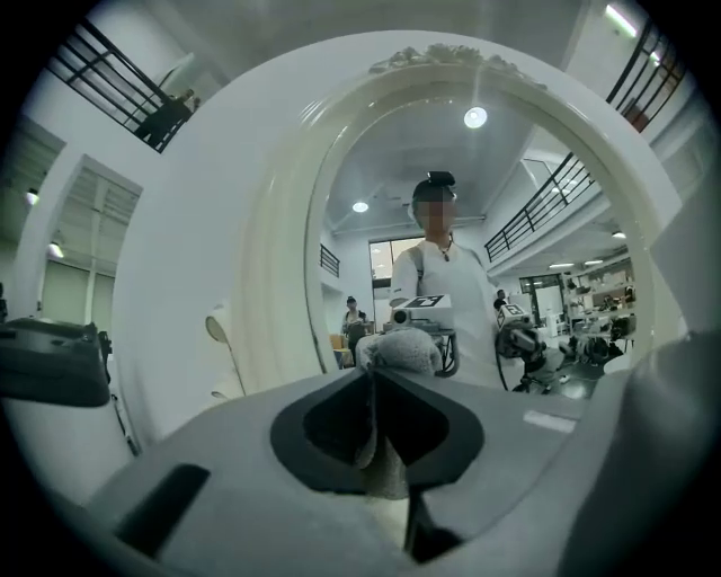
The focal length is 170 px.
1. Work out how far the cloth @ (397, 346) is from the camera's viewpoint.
Close to 0.4 feet.
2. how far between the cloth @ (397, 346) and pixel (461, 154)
It comes to 17.2 feet.
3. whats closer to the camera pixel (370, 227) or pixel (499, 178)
Pixel (499, 178), I think.
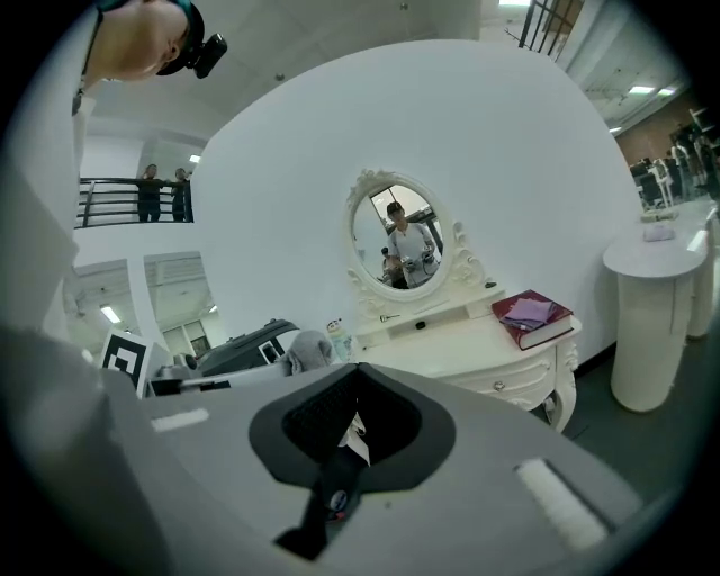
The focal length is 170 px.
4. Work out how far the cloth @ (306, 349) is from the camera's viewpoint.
Close to 0.5 feet.
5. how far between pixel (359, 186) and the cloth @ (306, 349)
It comes to 2.9 feet.
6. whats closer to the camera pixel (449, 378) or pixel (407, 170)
Pixel (449, 378), I think.
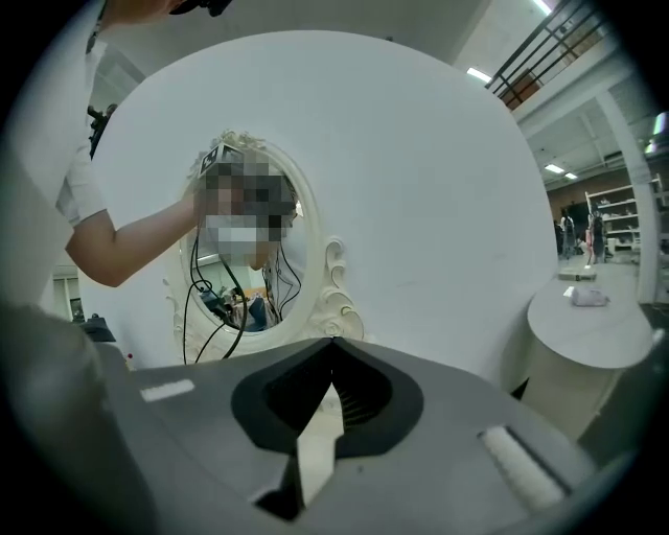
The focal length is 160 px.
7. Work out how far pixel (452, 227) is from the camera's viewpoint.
Close to 1.4 feet.
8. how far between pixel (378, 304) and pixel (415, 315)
It comes to 0.4 feet.
